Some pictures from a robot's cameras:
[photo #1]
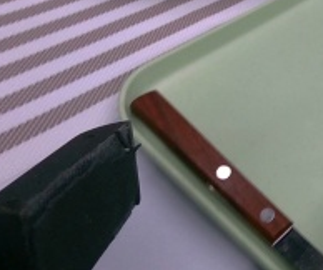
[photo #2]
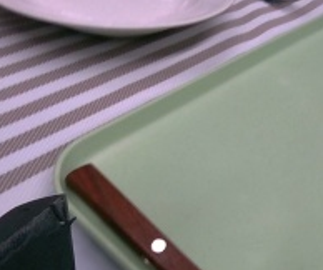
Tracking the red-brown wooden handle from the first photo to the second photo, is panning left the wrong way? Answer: no
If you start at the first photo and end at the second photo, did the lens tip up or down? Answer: up
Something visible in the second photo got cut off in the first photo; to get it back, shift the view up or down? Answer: up
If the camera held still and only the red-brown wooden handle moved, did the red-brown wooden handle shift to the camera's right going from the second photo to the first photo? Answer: yes
